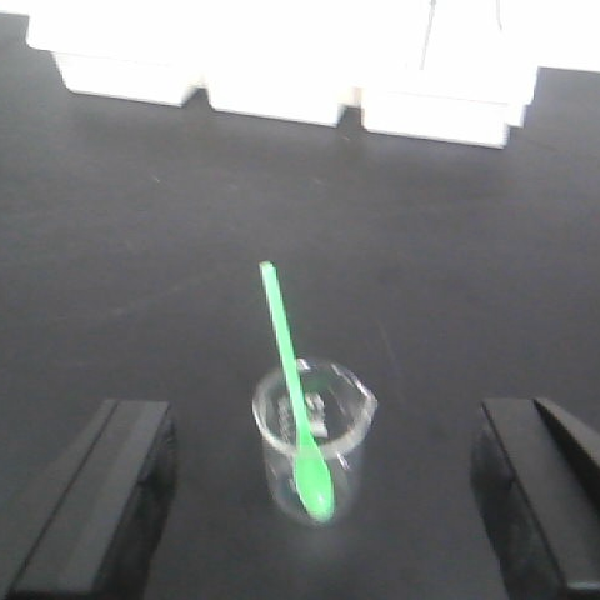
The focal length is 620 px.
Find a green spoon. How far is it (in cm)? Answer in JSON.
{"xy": [311, 474], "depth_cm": 25.5}
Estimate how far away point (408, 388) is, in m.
0.34
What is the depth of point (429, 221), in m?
0.47
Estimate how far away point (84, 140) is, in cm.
56.3
